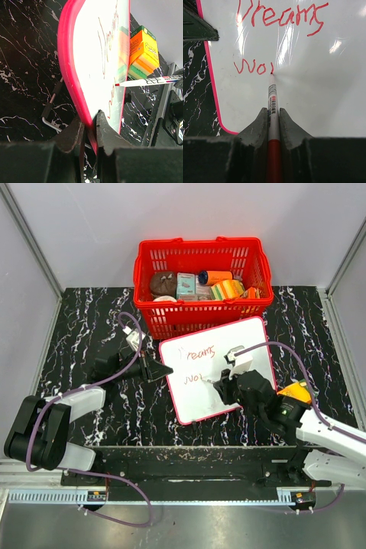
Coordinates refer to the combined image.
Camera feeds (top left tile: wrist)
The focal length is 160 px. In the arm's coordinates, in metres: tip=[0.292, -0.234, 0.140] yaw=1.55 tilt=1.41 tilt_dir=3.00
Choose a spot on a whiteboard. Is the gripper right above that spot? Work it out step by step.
Whiteboard: at (95, 55)
Spot straight below the gripper: (89, 116)
Offset right in the image ≈ -0.025 m, ignoring height (the point only appears right of the landing spot because of the viewpoint)
Offset up in the image ≈ 0.031 m
Image right, in the arm's axes = (cos(yaw), sin(yaw)) = (cos(1.55), sin(1.55)) = (0.021, 1.000)
Image up, in the arm's axes = (-sin(yaw), cos(yaw)) = (-1.000, 0.021)
Move = offset right × image right + offset up × image up = -0.025 × (0.021, 1.000) + 0.031 × (-1.000, 0.021) = (-0.032, -0.024) m
Goal = tip + move = (0.292, -0.234) + (-0.032, -0.024) = (0.260, -0.258) m
Distance to move = √((-0.032)² + (-0.024)²) = 0.040 m
Lined up (within 0.02 m)? 0.040 ≥ 0.02, so no
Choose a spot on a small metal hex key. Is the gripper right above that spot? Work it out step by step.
Small metal hex key: at (51, 125)
Spot straight below the gripper: (89, 116)
Offset right in the image ≈ 0.018 m, ignoring height (the point only appears left of the landing spot because of the viewpoint)
Offset up in the image ≈ 0.029 m, ignoring height (the point only appears below the landing spot because of the viewpoint)
Image right, in the arm's axes = (cos(yaw), sin(yaw)) = (cos(1.55), sin(1.55)) = (0.021, 1.000)
Image up, in the arm's axes = (-sin(yaw), cos(yaw)) = (-1.000, 0.021)
Move = offset right × image right + offset up × image up = 0.018 × (0.021, 1.000) + 0.029 × (-1.000, 0.021) = (-0.029, 0.019) m
Goal = tip + move = (0.292, -0.234) + (-0.029, 0.019) = (0.263, -0.215) m
Distance to move = √((-0.029)² + 0.019²) = 0.035 m
Lined up (within 0.02 m)? 0.035 ≥ 0.02, so no
